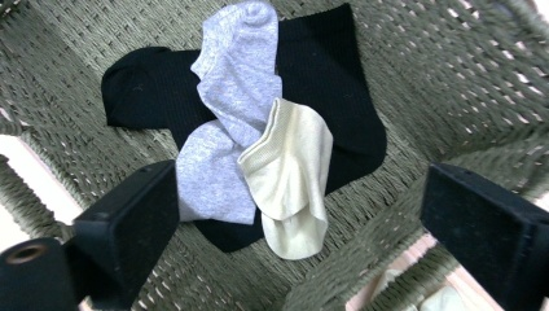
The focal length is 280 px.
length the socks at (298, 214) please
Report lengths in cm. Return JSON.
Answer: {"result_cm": 12.7}
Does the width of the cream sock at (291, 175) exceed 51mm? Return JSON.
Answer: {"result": true}
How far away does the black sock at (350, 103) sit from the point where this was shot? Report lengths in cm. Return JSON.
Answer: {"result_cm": 24.3}
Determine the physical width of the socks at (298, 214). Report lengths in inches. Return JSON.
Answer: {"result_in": 2.6}
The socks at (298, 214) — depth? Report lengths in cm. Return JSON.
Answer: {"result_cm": 23.3}
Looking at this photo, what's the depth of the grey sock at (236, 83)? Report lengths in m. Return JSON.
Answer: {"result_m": 0.229}
